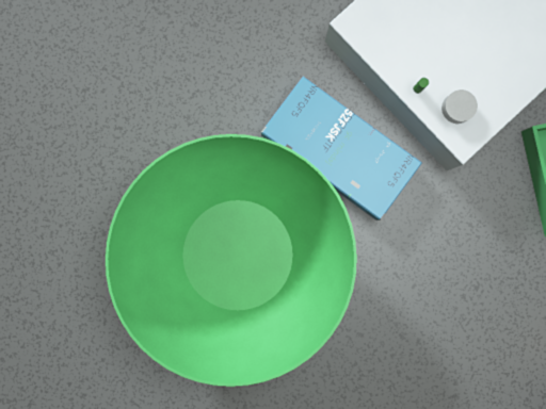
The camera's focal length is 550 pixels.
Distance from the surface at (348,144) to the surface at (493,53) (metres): 0.102 metres
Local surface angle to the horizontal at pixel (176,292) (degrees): 54 degrees
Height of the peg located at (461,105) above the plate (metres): 0.008 metres
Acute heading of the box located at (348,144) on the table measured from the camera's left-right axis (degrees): 37 degrees
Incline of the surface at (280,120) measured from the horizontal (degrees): 0 degrees
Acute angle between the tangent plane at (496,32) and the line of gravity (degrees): 90 degrees
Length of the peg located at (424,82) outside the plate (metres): 0.014 metres
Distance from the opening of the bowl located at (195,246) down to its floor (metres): 0.057 metres
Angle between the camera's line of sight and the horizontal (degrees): 87 degrees
